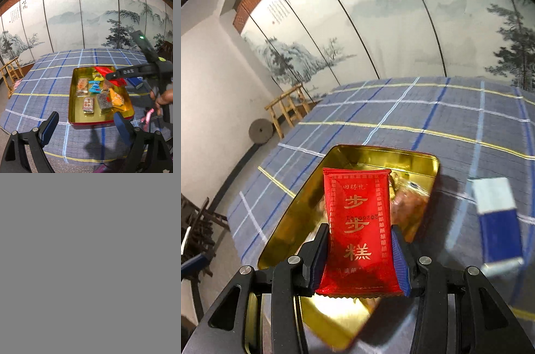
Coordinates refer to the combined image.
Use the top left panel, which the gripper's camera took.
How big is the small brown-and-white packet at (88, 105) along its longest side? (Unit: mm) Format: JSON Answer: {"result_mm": 53}
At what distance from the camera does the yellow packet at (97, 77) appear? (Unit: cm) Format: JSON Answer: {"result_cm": 32.7}
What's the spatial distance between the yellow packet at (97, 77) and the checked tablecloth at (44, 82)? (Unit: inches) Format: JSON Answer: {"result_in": 10.2}
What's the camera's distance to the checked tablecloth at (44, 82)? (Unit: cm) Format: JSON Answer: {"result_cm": 37.0}
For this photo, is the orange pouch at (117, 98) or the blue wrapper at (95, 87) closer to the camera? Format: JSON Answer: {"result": "orange pouch"}
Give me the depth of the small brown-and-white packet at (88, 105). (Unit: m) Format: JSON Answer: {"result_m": 0.242}
